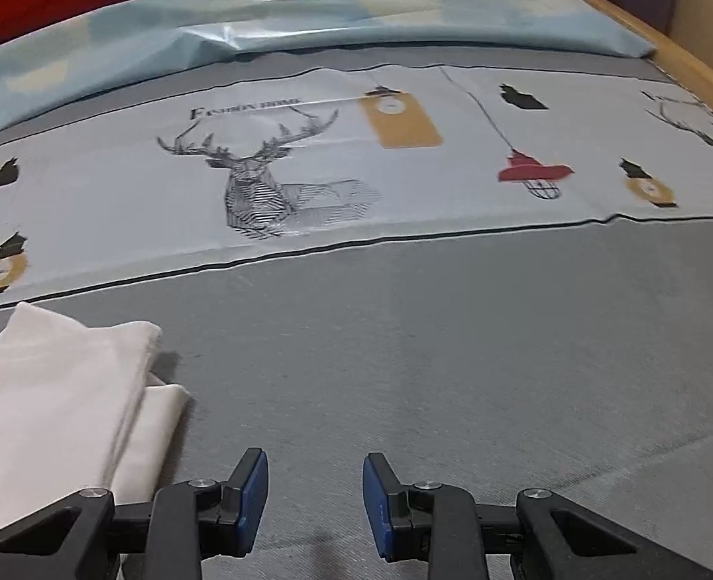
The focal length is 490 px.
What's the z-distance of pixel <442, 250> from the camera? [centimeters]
35.6
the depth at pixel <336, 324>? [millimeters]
308
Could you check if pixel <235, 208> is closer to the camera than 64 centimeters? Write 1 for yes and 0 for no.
1
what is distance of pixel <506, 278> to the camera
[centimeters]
33.8
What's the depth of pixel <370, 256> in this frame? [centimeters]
35.1
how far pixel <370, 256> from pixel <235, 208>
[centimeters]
12.1
